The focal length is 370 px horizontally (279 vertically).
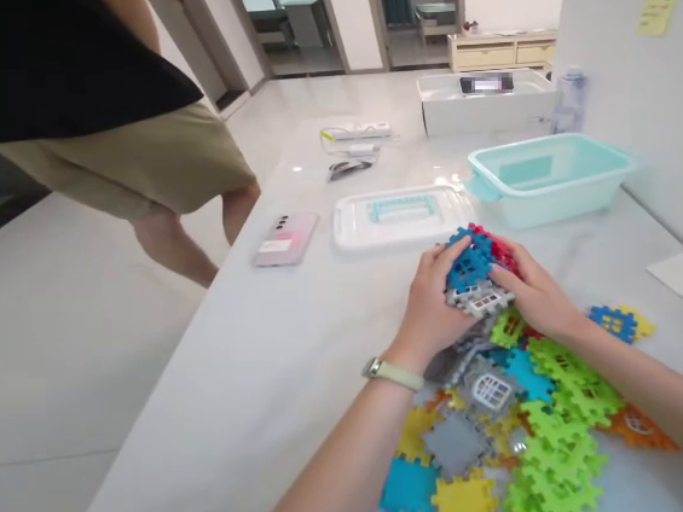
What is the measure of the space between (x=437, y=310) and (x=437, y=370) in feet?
0.380

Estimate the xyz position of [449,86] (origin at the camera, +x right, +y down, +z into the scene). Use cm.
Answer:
(27.7, -60.8, 90.0)

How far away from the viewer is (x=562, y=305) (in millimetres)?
339

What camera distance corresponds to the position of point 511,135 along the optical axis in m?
0.904

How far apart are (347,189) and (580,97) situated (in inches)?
22.43

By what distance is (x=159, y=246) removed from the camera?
133.3 centimetres

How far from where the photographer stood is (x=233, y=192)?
127.0 cm

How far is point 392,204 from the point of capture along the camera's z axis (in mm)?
689

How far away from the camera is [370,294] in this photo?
55.6cm

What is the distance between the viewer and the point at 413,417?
41.7 cm

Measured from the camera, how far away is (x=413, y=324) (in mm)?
398

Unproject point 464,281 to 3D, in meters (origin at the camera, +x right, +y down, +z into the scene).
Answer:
(0.125, 0.037, 0.386)

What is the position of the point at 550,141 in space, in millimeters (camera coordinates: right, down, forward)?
(353, -255, 549)

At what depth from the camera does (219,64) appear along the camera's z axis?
3.350m
